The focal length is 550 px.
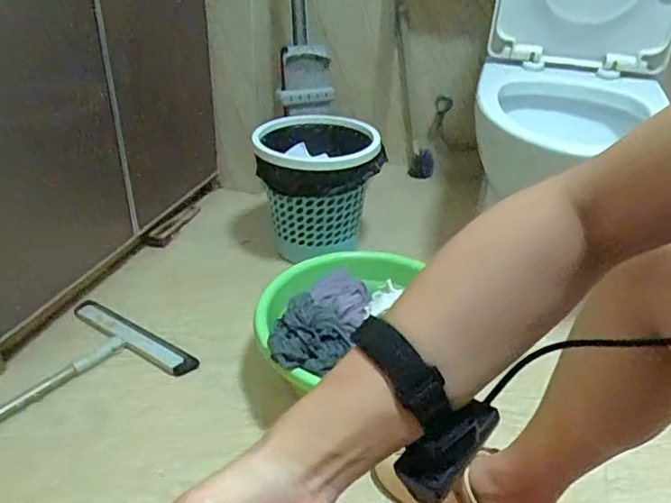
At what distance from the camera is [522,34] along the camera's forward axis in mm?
1155

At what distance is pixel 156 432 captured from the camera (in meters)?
0.83

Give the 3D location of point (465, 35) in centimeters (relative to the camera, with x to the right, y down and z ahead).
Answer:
(32.5, -53.8, 136.9)

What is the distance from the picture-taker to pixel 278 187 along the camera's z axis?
3.512 feet

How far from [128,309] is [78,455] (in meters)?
0.30

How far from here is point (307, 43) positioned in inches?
48.99

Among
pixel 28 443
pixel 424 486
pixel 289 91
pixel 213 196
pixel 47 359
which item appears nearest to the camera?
pixel 424 486

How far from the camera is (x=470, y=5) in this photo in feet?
4.27

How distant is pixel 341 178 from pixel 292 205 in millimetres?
115

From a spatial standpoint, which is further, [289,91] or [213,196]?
[213,196]

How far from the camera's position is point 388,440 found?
30.5 cm

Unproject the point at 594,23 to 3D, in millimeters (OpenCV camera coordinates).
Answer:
(530, -465, 1123)

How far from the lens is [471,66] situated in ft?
4.86

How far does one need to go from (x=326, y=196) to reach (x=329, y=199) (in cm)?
1.1

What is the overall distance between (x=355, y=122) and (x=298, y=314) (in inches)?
20.44

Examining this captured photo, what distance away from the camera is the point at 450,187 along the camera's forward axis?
1625mm

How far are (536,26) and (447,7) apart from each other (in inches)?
8.43

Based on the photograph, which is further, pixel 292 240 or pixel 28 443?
pixel 292 240

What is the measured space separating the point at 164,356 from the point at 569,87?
96.1 centimetres

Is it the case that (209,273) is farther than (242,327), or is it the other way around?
(209,273)

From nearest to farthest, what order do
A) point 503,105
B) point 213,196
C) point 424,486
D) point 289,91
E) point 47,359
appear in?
1. point 424,486
2. point 47,359
3. point 503,105
4. point 289,91
5. point 213,196

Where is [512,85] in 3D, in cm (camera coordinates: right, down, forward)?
(35.6, -33.5, 110.5)

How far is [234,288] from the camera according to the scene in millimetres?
1119
